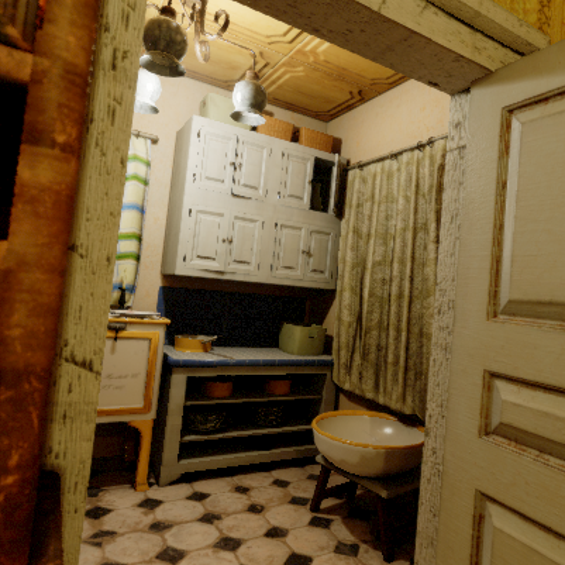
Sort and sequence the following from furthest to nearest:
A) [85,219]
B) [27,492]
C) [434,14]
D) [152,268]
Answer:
[152,268]
[434,14]
[85,219]
[27,492]

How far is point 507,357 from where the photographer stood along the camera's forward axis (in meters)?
1.29

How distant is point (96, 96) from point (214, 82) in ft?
9.90

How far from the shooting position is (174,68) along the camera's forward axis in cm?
216

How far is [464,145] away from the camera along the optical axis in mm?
1546

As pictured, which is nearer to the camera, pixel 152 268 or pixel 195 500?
pixel 195 500

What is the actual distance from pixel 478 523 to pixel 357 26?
155 centimetres

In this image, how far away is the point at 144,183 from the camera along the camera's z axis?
11.3ft

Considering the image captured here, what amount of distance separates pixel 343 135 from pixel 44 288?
12.2ft

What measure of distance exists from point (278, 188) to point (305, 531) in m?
2.31

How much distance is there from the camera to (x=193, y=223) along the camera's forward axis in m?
3.21

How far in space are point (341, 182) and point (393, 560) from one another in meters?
2.67

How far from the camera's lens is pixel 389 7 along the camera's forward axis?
1219 millimetres

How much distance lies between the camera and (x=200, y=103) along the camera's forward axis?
11.5 feet

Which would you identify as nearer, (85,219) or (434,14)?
(85,219)

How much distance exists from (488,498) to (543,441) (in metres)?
0.29

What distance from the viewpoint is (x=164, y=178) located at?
3593 millimetres

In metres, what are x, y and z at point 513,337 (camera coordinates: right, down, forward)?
(0.69, 0.16, 1.27)

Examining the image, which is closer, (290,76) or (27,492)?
(27,492)

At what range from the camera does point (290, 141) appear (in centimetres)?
364

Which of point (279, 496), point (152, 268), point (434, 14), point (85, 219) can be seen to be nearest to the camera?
point (85, 219)

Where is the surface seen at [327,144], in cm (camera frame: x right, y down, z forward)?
(40, -118, 378)

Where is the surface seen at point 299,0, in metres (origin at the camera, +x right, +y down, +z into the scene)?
(0.05, -0.78, 1.21)
